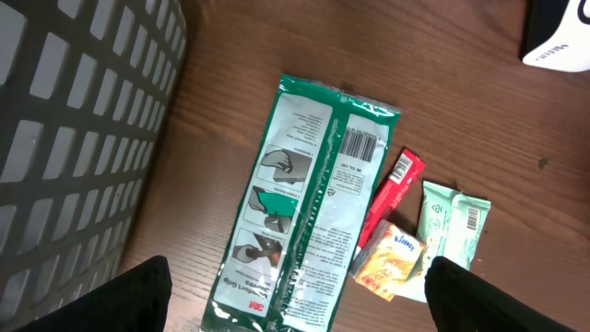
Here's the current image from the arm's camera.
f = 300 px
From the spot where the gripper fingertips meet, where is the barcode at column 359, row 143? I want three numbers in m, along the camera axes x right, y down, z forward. [0.070, -0.059, 0.233]
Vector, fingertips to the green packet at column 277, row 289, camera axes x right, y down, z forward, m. [-0.020, 0.097, 0.224]
